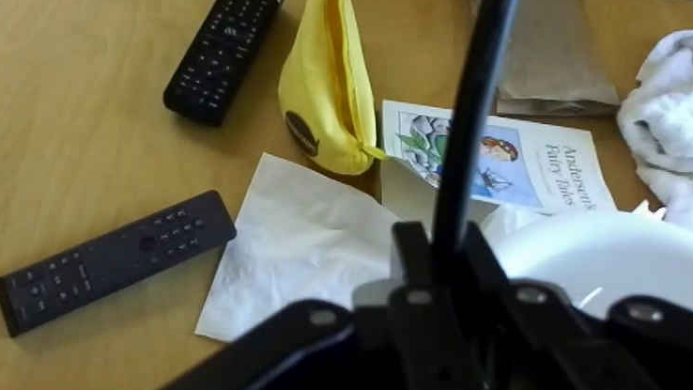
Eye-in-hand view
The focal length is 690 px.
How far is the surface at 368,166 away from the surface at 73,389?
About 27.4 centimetres.
please estimate depth for the surface at 614,317
About 12.4 centimetres.
how far behind the surface at 432,362, depth-wise, is the surface at 73,389?
About 38.6 centimetres.
Can you tell if the surface at 426,206 is more than 130 centimetres away from the camera? Yes or no?
No.
